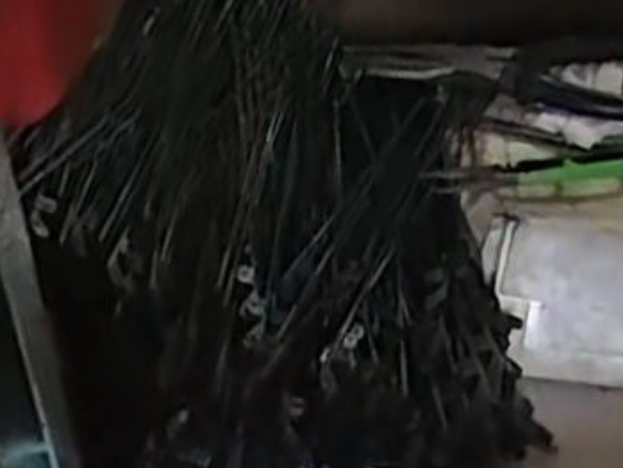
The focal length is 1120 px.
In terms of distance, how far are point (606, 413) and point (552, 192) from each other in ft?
0.308

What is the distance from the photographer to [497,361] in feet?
1.298

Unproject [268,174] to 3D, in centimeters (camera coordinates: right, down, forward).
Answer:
(-1.8, -2.4, 46.0)

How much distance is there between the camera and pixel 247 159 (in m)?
0.465

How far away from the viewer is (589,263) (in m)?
0.425

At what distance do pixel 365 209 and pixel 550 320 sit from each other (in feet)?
0.286

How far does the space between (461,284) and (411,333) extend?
32 millimetres

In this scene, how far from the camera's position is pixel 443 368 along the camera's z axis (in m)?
0.391

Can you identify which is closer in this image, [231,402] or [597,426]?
[231,402]

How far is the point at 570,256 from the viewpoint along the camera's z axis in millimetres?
423

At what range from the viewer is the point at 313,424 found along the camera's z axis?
1.252 feet

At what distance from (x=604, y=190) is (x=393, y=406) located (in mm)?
155

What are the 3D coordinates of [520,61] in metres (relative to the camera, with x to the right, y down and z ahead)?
(0.097, -0.080, 0.518)

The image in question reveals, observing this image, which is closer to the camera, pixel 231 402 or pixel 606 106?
pixel 231 402

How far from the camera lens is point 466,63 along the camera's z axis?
0.520 meters

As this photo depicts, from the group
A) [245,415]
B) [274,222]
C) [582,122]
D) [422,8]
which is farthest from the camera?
[422,8]

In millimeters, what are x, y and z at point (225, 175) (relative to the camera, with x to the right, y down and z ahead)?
(-35, -23, 455)

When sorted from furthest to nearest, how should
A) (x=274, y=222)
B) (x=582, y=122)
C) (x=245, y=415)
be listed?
(x=582, y=122) > (x=274, y=222) > (x=245, y=415)

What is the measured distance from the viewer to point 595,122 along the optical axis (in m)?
0.499

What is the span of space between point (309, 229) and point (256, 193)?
0.027 metres

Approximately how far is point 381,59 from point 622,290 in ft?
0.540

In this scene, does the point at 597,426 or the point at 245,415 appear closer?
the point at 245,415

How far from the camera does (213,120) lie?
1.564 ft
